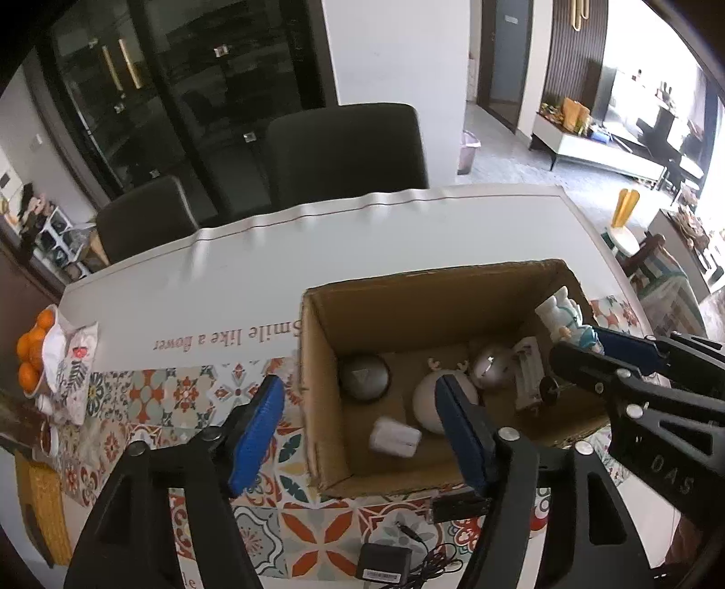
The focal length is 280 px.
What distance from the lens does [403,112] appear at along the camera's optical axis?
1.699 feet

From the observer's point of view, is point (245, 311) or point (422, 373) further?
point (245, 311)

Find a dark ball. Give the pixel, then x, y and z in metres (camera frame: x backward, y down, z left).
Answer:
[365, 376], at (-0.287, 0.072, -0.006)

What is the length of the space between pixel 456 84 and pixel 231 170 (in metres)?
1.230

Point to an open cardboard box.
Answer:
[317, 390]

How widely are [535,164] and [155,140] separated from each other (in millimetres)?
2703

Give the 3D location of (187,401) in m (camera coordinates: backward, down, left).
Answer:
(-0.325, 0.132, 0.244)

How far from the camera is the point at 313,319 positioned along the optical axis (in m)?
0.218

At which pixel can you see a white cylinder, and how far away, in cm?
(394,437), 24.1 cm

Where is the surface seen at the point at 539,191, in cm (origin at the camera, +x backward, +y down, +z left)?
(-47.9, -25.6, -39.5)

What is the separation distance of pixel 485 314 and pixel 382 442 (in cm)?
16.1

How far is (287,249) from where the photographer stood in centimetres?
44.5

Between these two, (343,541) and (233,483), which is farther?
(343,541)

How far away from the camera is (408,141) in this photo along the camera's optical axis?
559 millimetres

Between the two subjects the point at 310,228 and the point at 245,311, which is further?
the point at 310,228

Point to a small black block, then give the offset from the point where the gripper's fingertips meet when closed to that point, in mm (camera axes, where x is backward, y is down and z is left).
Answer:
(458,505), offset (-88, 166, -100)

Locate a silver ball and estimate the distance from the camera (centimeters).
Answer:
(492, 367), 27.0 centimeters

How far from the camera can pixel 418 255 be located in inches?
16.22

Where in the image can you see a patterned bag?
(75, 363)

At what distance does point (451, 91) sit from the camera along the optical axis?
0.946m

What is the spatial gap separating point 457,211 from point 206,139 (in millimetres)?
1334

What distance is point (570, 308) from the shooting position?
0.117 m

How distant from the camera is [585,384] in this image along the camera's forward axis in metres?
0.093
